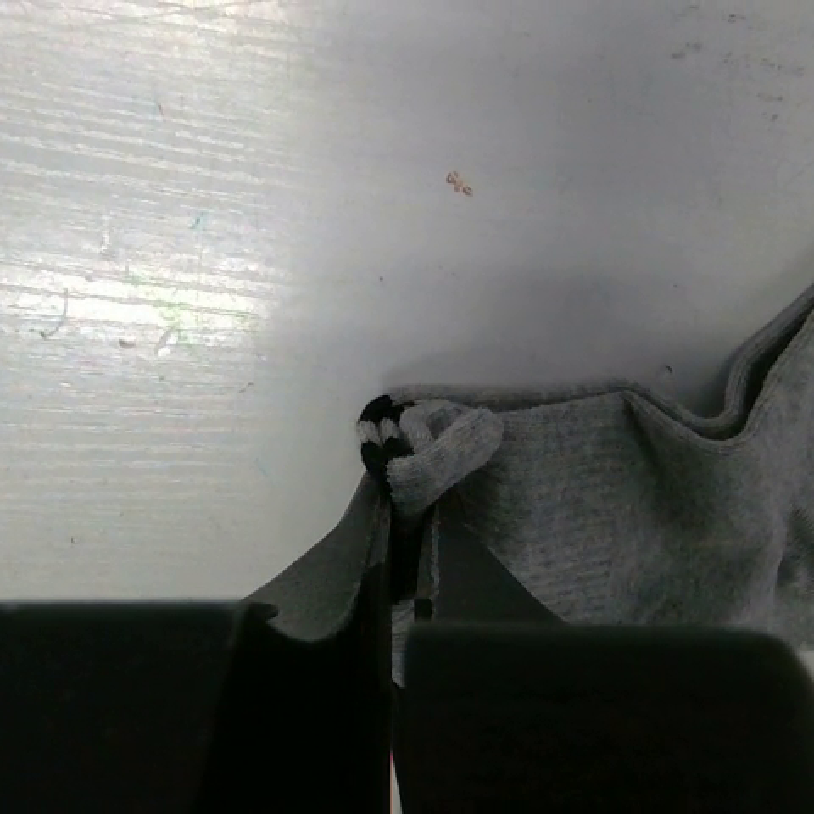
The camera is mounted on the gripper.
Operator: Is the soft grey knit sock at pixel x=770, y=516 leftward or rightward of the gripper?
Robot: right
